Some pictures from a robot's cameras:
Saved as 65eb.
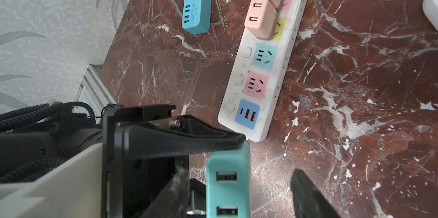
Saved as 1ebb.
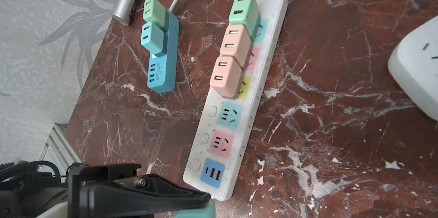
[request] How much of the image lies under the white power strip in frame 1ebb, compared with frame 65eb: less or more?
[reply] Less.
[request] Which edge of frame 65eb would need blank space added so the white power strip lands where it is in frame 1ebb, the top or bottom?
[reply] Top.
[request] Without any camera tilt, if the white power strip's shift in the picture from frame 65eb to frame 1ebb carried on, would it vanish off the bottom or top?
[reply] Bottom.
